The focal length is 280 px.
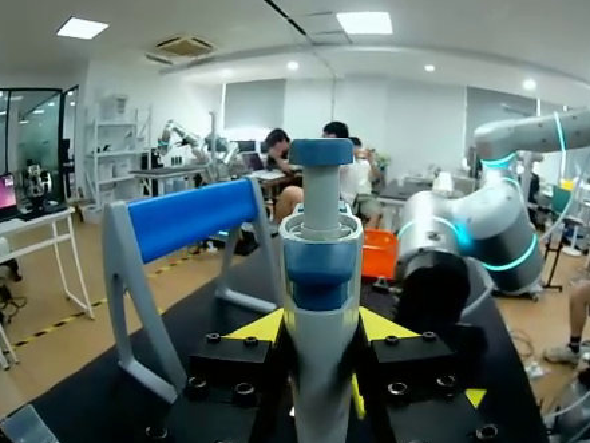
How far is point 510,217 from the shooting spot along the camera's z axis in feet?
0.974

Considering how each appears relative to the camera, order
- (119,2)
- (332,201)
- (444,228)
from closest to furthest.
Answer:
1. (332,201)
2. (444,228)
3. (119,2)

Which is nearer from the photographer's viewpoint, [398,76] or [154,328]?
[154,328]

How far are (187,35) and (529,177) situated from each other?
171.40 inches

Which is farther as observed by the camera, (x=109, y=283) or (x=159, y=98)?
(x=159, y=98)

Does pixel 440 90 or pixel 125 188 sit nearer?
pixel 125 188

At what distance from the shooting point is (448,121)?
458.2cm

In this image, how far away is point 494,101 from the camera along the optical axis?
4.166 m

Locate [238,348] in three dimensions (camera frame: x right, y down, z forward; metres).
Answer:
(-0.017, 0.038, 0.078)

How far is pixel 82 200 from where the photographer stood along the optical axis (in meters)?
3.732

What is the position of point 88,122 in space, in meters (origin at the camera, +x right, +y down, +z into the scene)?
(-3.305, -1.481, 3.424)

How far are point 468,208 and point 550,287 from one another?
2.681 metres

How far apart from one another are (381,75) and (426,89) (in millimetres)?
893

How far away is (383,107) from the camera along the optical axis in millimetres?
4906

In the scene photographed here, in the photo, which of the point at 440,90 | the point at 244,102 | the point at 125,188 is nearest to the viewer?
the point at 125,188

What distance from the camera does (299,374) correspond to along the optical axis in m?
0.095

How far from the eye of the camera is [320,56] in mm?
3923

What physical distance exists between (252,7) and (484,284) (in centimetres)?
324.3

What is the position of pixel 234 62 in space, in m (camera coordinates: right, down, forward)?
(-1.061, -2.640, 4.159)

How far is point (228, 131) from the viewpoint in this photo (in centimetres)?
597.4

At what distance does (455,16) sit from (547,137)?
9.136 ft

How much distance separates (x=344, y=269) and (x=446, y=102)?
5715mm

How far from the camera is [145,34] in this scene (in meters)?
2.801
